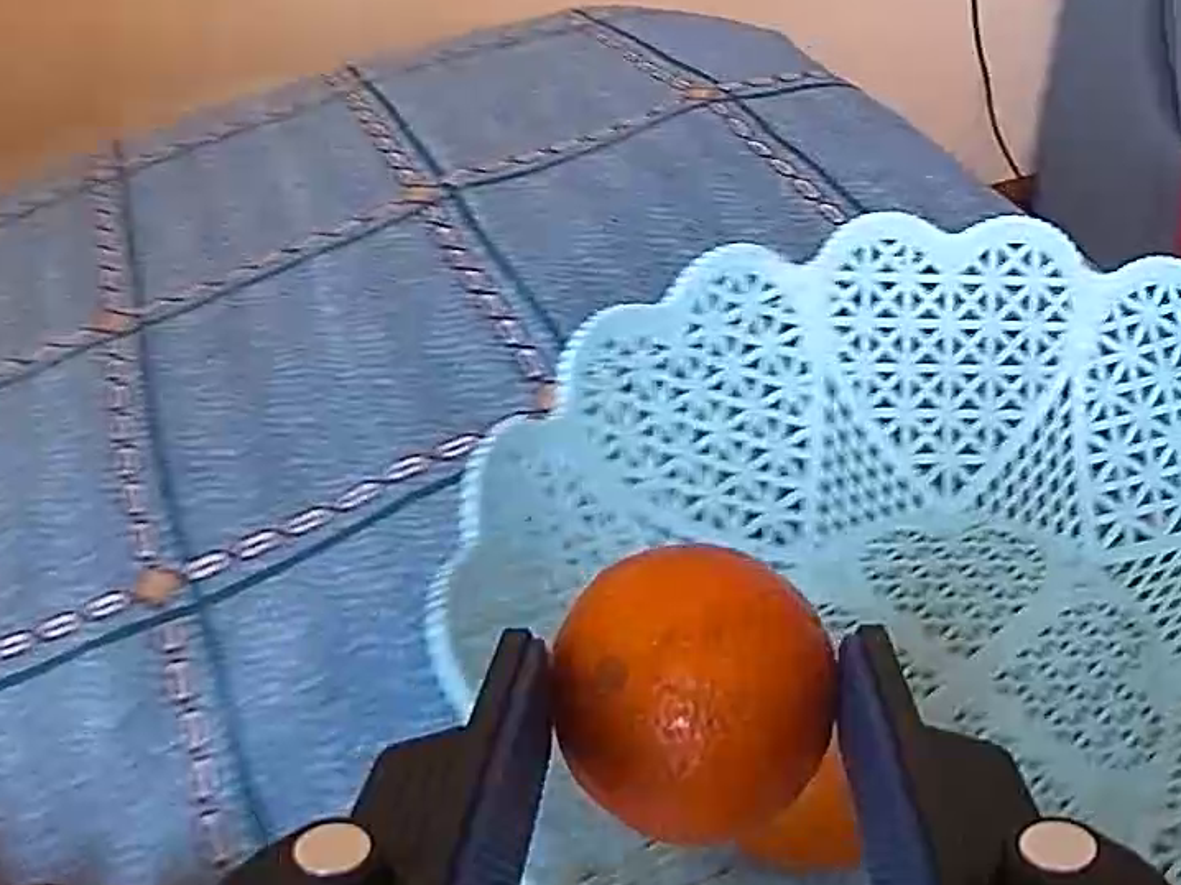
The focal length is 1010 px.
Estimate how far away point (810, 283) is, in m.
0.26
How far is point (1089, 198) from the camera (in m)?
1.50
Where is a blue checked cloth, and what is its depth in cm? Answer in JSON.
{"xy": [40, 532], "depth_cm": 25.2}
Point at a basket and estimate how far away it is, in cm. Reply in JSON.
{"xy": [1109, 509], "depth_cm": 24.7}
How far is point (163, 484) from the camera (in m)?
0.27
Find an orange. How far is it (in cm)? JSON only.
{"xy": [698, 673], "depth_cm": 11.0}
